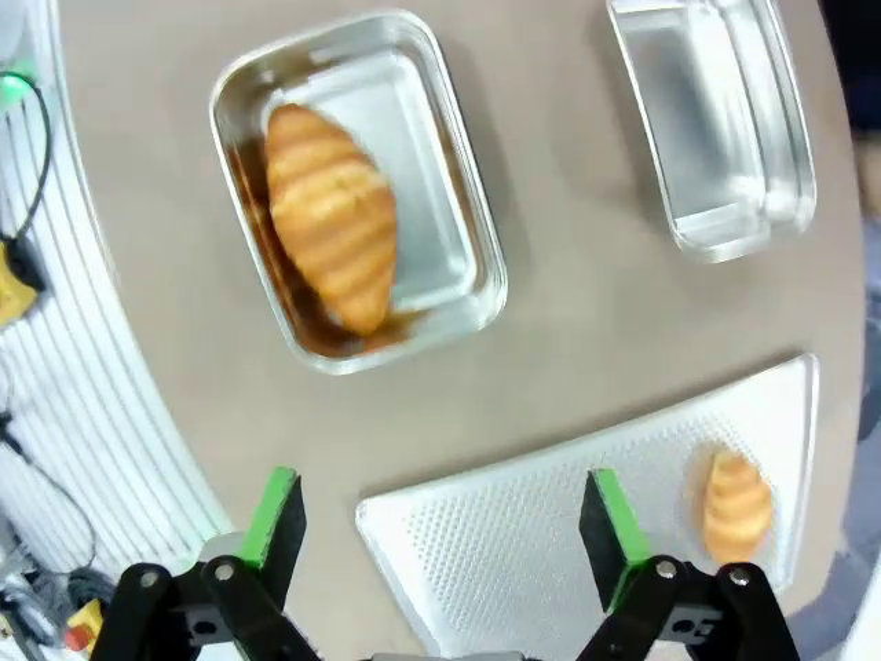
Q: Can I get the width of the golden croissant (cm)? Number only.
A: 7.0
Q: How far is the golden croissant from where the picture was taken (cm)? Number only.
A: 26.0
